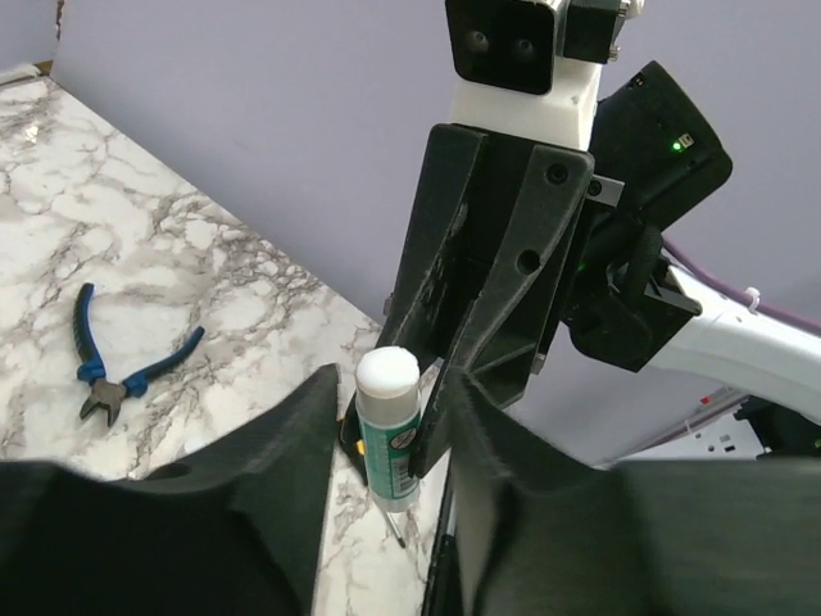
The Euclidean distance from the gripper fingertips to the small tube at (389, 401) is 1 centimeter.
